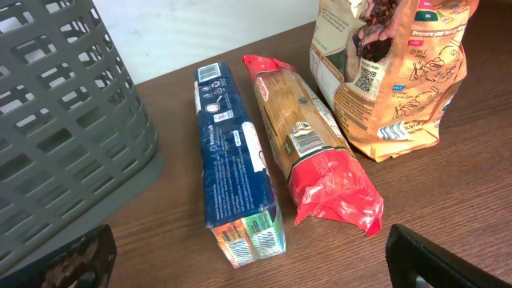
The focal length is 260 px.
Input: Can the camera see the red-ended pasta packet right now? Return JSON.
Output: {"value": true}
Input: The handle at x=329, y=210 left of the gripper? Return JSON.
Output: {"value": null}
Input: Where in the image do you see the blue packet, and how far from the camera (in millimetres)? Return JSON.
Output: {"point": [236, 163], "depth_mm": 225}
